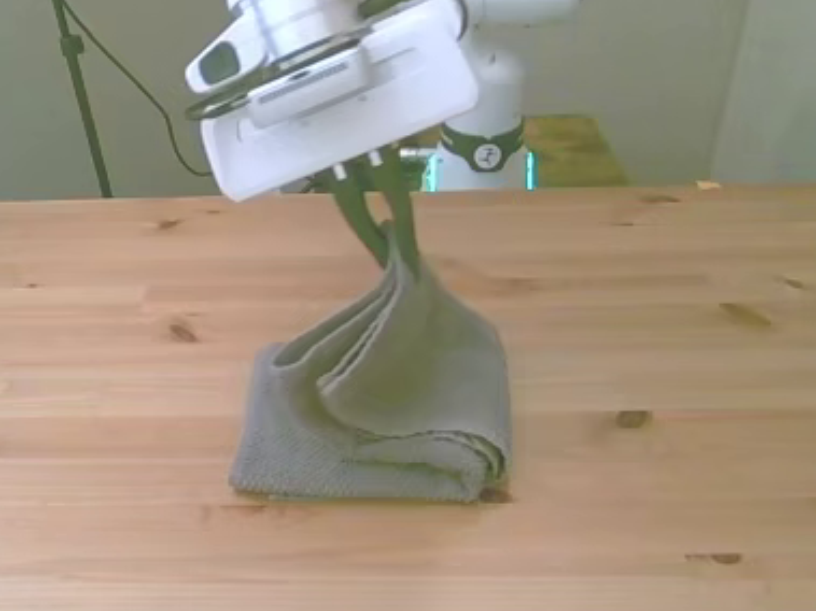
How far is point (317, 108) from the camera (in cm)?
59.4
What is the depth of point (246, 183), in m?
0.615
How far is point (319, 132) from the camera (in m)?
0.597
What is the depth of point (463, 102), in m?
0.576
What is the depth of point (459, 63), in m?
0.570
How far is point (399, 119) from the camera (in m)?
0.586
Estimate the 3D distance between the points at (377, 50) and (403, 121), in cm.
5.1
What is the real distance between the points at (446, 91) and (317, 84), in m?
0.090
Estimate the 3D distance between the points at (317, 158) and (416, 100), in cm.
8.1
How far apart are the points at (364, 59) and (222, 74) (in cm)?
9.8
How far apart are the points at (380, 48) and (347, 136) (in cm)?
6.4
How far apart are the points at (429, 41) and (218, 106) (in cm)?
15.2
